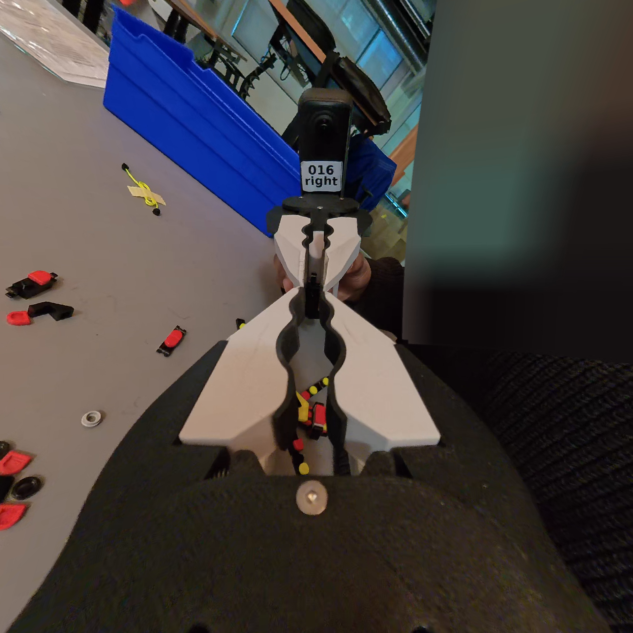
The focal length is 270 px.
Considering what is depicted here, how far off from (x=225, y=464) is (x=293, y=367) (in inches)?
8.38

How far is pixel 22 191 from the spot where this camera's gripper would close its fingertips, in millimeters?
231

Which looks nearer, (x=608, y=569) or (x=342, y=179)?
(x=608, y=569)

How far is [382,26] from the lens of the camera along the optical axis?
470.0 cm

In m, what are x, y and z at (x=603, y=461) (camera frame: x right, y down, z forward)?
(0.126, 0.064, 0.116)

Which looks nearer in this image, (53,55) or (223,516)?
(223,516)

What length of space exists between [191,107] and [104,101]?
114 millimetres

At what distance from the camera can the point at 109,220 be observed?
0.231 m

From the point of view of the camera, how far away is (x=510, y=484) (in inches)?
2.20

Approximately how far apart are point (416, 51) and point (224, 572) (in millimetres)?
6509

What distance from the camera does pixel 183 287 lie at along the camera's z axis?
0.241 m

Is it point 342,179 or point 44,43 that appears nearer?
point 342,179

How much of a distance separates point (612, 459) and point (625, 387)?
3.2 centimetres

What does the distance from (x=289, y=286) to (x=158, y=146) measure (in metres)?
0.306

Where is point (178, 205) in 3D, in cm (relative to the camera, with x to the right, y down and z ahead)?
(-16.6, -13.3, 31.9)

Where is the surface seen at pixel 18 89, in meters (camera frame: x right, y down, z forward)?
(-0.289, -0.220, 0.258)

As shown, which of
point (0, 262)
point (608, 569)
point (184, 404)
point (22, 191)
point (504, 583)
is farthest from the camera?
point (22, 191)

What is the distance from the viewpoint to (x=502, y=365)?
17.5 centimetres

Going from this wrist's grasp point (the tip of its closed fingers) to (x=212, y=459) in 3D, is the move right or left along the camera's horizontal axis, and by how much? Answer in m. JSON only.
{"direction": "left", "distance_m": 0.023}

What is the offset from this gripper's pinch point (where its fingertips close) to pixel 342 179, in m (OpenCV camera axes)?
(0.026, -0.120, 0.108)

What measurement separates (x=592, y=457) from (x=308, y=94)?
11.45 inches

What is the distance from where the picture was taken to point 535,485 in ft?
0.444

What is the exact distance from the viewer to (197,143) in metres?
0.361

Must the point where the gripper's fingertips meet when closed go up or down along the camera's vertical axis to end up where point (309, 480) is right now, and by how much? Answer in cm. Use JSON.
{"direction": "down", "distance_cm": 4.7}

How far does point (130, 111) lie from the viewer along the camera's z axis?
13.62 inches

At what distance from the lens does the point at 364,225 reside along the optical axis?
21.2 centimetres

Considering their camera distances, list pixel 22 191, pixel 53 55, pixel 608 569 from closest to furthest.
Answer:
pixel 608 569 → pixel 22 191 → pixel 53 55
